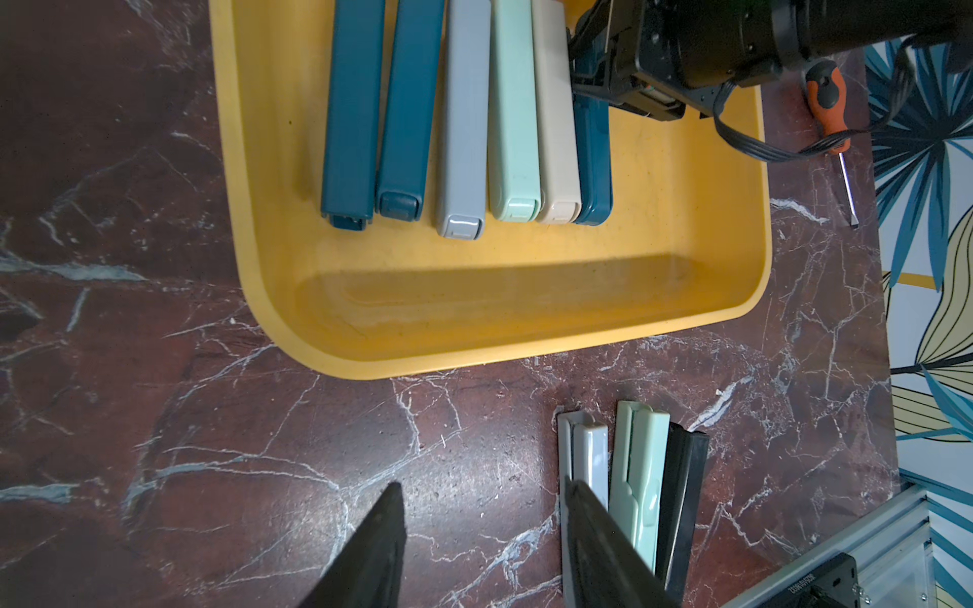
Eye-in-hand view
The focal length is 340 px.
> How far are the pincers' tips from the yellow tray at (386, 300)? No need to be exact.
~0.15 m
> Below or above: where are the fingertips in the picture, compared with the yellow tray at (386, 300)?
below
